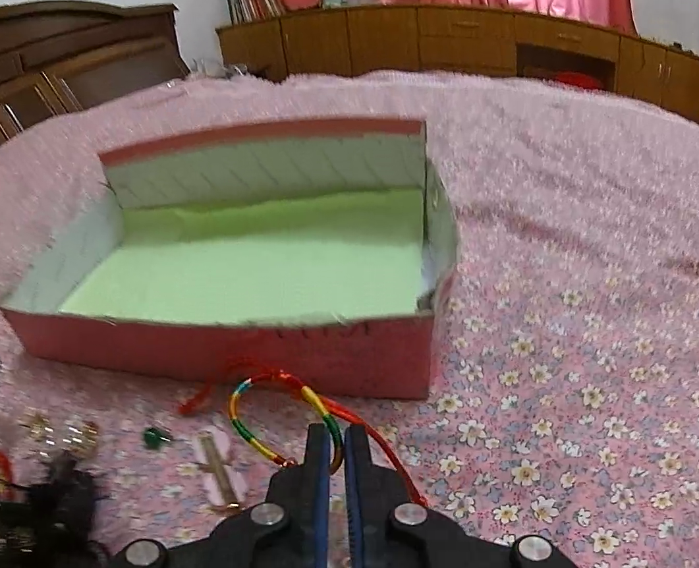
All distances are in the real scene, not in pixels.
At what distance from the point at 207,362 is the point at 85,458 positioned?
86mm

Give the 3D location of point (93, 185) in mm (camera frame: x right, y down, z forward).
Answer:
(-358, -151, 481)

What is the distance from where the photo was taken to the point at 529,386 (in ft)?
0.56

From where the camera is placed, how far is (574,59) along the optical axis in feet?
5.68

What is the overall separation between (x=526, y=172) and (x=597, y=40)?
2.08m

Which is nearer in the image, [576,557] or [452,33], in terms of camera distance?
[576,557]

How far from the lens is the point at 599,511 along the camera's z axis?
4.58 inches

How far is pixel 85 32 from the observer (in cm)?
106.4

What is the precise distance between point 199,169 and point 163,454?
220 mm

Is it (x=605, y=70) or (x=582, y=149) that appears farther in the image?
(x=605, y=70)

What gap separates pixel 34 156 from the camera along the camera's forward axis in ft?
1.93

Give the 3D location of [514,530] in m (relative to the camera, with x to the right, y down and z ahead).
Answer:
(0.063, 0.089, 0.121)

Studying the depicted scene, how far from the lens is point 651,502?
0.362ft

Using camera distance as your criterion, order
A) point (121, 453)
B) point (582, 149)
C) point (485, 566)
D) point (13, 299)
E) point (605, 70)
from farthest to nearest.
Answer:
point (605, 70), point (582, 149), point (13, 299), point (121, 453), point (485, 566)

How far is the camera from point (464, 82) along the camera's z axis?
1012 mm

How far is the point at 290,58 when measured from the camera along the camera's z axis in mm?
2005

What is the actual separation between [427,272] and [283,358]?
120mm

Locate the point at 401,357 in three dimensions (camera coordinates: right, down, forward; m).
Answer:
(0.021, 0.030, 0.163)

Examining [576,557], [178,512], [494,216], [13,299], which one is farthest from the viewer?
[494,216]

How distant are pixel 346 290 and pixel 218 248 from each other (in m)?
0.12

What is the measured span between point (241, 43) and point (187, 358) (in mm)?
2384

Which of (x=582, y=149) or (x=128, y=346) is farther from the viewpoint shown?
(x=582, y=149)

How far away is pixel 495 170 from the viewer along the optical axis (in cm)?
35.4
